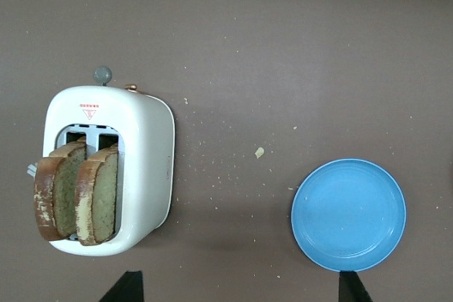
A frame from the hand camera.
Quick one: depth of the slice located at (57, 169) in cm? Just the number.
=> 35.8
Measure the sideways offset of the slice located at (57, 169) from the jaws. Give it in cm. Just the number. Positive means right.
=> -21.4
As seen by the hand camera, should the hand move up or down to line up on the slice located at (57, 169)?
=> up
